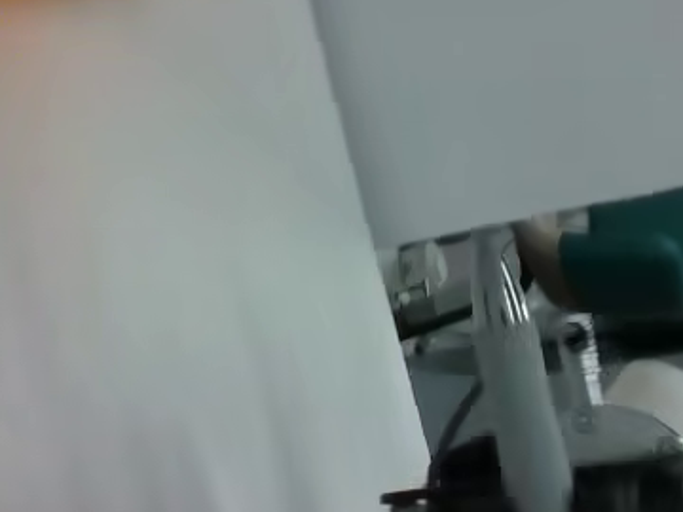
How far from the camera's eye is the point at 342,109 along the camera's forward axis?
2.599ft

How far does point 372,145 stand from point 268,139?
160mm

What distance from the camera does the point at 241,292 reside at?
577 millimetres

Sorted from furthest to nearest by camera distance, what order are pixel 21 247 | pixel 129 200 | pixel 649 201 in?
1. pixel 649 201
2. pixel 129 200
3. pixel 21 247

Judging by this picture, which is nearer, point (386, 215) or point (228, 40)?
point (228, 40)

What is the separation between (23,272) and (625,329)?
68.85 inches

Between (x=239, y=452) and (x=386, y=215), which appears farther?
(x=386, y=215)

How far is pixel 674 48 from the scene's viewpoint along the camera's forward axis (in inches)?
28.46

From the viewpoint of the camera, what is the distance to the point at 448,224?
79.4 centimetres

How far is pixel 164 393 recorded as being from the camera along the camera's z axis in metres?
0.49

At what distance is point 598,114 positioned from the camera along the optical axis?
74.7 cm

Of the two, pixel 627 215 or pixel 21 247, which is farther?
pixel 627 215

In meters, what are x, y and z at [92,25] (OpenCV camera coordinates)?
(-0.107, -0.099, 0.491)

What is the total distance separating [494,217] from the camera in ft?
2.57

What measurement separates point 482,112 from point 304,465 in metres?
0.28

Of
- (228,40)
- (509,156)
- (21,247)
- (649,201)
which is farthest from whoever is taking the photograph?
(649,201)

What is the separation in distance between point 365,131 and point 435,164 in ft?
0.17

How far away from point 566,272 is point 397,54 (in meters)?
0.69

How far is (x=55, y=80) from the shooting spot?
456 millimetres

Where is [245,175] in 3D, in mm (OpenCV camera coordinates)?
(-51, -43, 610)

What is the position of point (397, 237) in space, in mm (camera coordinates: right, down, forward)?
(39, -13, 808)

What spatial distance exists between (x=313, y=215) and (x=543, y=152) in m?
0.17

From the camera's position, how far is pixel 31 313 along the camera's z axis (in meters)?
0.41
